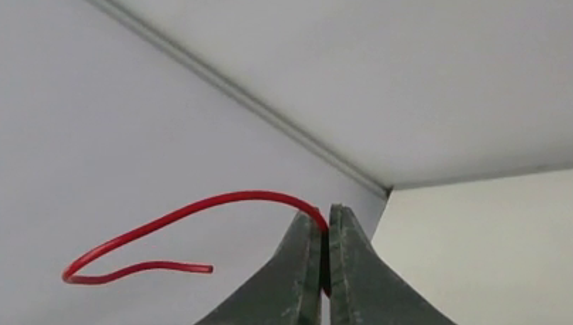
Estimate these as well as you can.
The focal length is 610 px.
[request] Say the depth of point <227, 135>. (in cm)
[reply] 117.1 cm
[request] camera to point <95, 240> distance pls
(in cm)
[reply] 104.7 cm
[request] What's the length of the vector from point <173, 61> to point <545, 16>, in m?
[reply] 0.689 m
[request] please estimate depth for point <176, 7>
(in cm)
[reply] 102.8 cm
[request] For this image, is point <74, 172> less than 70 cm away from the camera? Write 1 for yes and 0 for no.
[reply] 0
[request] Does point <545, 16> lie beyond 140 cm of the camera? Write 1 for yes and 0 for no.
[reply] 0
